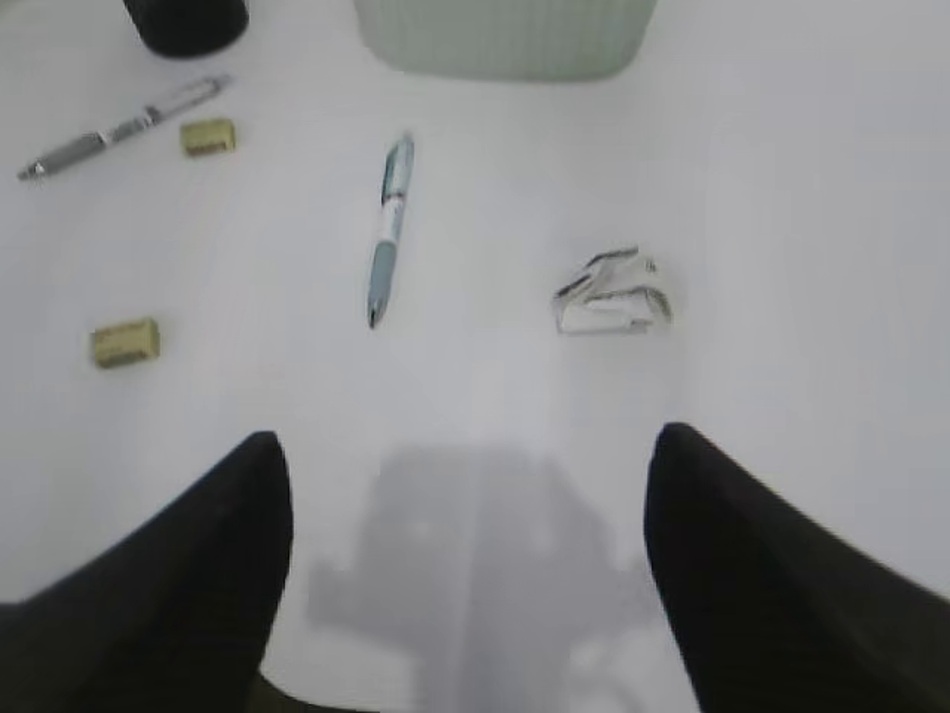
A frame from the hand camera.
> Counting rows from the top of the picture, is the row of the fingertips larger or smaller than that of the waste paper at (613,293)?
larger
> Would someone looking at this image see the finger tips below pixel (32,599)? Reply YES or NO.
NO
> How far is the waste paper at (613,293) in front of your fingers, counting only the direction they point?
0.255 m
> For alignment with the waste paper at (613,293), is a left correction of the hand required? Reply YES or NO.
NO
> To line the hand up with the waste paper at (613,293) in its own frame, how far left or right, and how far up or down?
0.080 m right; 0.069 m down
